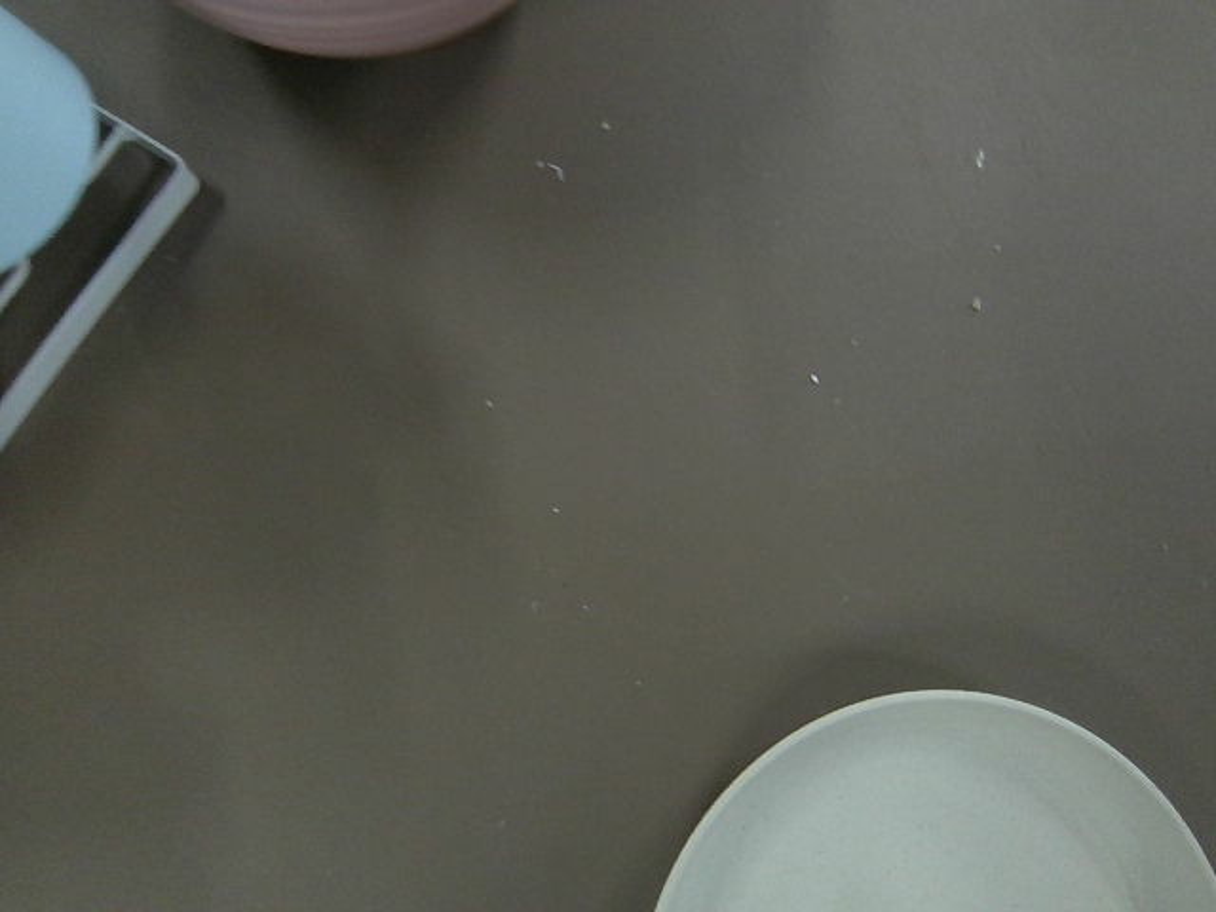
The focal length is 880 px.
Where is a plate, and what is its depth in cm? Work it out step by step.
Pixel: (926, 798)
Edges: (715, 801), (1167, 801)
Size in the image = 1167 − 715 = 452 px
Actual size ≈ 15.5 cm
Depth = focal length × actual size / size in the image = 880 × 15.5 / 452 = 30.2 cm
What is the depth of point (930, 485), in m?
0.332
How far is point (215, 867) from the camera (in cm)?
30.3
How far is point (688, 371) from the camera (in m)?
0.331
